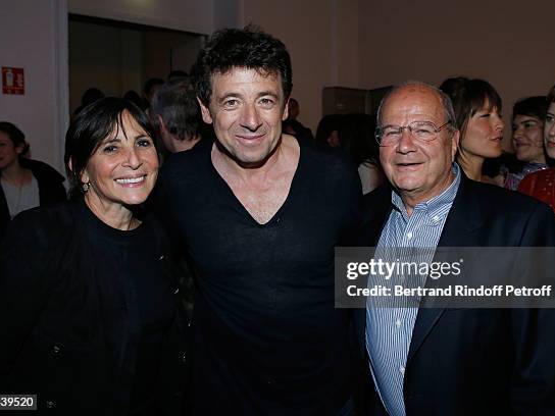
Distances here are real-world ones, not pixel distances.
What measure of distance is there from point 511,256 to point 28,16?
18.0 ft

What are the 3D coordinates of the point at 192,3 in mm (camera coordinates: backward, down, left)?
(-7256, -2774, 1155)

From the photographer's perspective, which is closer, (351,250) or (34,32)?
(351,250)

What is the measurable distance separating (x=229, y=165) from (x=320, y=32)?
6.90 metres

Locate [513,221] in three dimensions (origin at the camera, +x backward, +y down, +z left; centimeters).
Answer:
(-159, 4, -70)

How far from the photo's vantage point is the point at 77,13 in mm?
6168

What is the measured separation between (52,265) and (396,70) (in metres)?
7.64

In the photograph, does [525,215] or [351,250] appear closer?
[525,215]

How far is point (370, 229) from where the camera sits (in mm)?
1948

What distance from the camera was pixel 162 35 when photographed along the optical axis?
9.79 meters

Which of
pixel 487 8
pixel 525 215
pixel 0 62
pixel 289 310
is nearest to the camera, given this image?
pixel 525 215

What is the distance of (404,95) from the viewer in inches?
70.6

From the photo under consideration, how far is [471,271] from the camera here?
164 cm

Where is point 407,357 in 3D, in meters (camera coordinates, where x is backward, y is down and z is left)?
(-1.65, 0.46, -0.40)

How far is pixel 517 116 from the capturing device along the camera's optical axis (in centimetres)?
376

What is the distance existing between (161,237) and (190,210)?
0.15 metres

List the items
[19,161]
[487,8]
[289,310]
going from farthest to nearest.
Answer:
[487,8] → [19,161] → [289,310]

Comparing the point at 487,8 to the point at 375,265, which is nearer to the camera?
the point at 375,265

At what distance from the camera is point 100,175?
5.88ft

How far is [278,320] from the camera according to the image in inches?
73.7

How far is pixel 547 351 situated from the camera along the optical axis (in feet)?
5.13

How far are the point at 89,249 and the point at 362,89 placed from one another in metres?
7.68

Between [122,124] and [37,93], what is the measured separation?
4368mm
